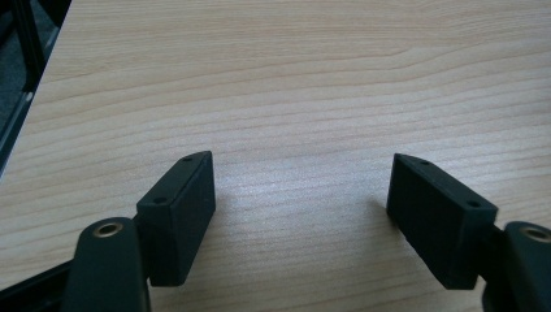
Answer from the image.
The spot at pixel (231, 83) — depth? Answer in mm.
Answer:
141 mm.
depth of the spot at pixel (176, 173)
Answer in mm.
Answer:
77 mm.
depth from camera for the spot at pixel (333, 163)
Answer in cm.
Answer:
12.1 cm.
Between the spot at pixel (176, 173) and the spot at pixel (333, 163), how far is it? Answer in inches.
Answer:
2.7 in.
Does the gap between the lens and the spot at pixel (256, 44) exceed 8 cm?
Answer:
Yes.
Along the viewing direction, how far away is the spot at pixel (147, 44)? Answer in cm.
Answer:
15.4 cm.
